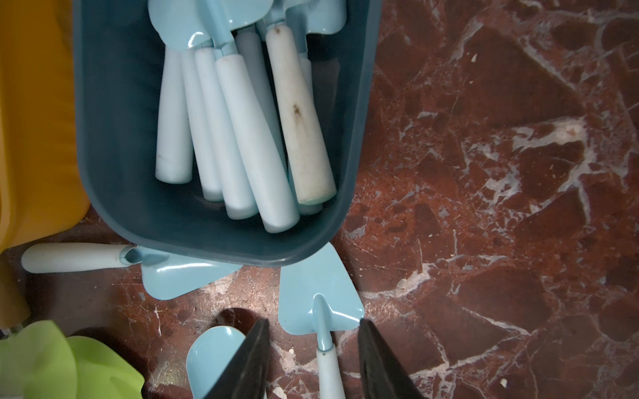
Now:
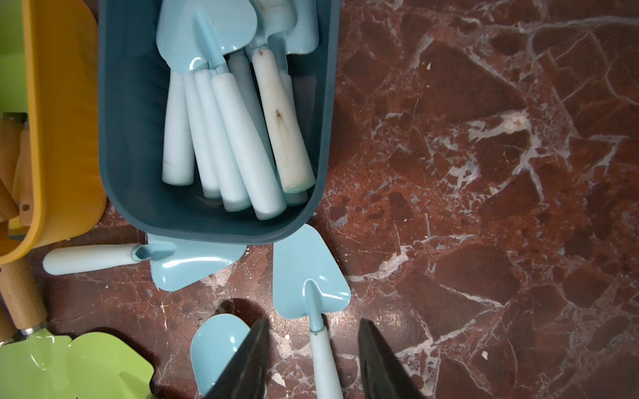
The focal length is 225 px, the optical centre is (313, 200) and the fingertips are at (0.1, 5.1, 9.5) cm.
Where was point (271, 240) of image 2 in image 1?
[283, 263]
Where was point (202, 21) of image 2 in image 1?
out of view
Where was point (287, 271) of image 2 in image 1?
[294, 285]
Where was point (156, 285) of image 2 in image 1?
[148, 293]
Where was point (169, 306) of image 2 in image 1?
[163, 312]
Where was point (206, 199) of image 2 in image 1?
[207, 201]
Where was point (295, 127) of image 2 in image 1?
[316, 127]
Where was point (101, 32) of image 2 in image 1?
out of view
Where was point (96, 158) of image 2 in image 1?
[73, 145]
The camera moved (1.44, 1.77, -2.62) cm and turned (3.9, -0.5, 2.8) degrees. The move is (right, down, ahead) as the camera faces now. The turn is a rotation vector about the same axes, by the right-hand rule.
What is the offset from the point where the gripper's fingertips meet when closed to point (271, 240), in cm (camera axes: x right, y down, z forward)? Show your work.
Same point in image 1: (283, 263)
Lens distortion: small
Without the rotation = (283, 263) rotated by (-3.9, 0.5, -2.8) degrees = (288, 281)
Disparity in y = 281 - 240 = 41 px
Pixels from centre = 281 - 200 = 81 px
Depth = (focal length * move down - pixels from centre * move ahead) / disparity = (225 * 1.77 - 81 * (-2.62)) / 41 = (398.25 - (-212.22)) / 41 = 610.47 / 41 = 14.9 cm
Right of the camera ≈ -2.7 cm
Down from the camera ≈ 2.5 cm
Offset = (right, down, depth) - fingertips = (-2.7, 2.5, 14.9) - (0.1, 5.1, 9.5) = (-2.8, -2.6, 5.4) cm
Is that point where the fingertips would close? no
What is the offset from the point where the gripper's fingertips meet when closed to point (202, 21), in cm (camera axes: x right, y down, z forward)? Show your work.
Same point in image 1: out of view, so can't triangulate
Depth by eye ≈ 16.4 cm
Right of the camera ≈ -8.1 cm
Down from the camera ≈ -12.2 cm
Offset = (right, down, depth) - fingertips = (-8.1, -12.2, 16.4) - (0.1, 5.1, 9.5) = (-8.2, -17.3, 6.9) cm
Is that point where the fingertips would close? no
